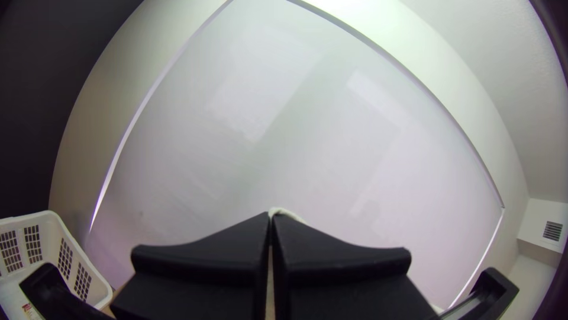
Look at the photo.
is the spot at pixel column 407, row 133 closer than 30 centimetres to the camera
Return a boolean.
false

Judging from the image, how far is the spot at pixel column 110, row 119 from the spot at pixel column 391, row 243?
128.0 centimetres

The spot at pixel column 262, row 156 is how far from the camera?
65.1 centimetres

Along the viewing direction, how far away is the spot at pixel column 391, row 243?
61.0 centimetres

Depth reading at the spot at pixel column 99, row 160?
71.0 centimetres

